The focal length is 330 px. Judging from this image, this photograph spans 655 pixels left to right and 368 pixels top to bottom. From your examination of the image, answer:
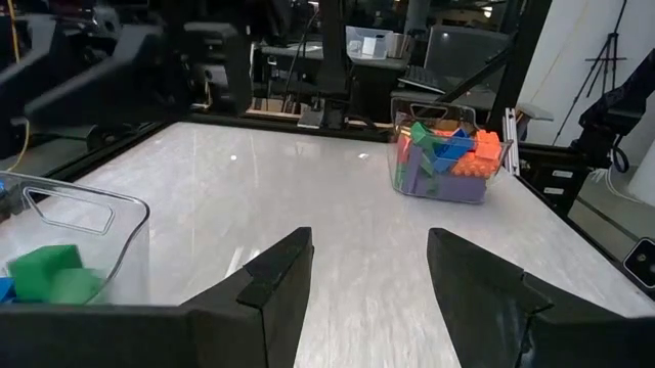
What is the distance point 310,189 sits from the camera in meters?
0.51

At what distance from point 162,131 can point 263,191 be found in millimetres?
337

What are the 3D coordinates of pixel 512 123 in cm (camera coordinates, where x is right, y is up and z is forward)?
(39.2, 14.0, 70.9)

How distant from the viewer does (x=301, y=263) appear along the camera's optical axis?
3.48 inches

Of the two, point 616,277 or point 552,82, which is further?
point 552,82

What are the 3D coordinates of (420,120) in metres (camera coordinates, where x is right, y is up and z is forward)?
(0.193, 0.147, 0.712)

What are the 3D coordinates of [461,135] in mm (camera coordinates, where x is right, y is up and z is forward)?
(191, 77, 483)

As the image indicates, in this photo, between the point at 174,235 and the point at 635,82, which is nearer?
the point at 174,235

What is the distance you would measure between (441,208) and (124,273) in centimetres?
41.9

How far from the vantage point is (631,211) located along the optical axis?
8.930ft

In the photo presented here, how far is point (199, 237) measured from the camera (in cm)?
38.2

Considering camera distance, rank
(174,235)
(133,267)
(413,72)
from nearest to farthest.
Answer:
(133,267) < (174,235) < (413,72)

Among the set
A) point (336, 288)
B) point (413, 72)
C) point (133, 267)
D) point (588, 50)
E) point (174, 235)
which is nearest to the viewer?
point (133, 267)

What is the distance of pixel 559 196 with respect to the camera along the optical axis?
78.7 centimetres

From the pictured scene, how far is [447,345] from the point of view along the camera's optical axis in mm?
283

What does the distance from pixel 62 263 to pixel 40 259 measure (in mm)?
14

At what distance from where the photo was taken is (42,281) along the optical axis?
0.757ft

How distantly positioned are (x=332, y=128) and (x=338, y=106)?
0.169 ft

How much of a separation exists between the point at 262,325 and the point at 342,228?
1.211 feet

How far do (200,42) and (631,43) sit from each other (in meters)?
4.36

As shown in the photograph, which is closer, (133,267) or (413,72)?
(133,267)

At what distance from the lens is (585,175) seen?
2.494 ft

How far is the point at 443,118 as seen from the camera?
2.292 feet
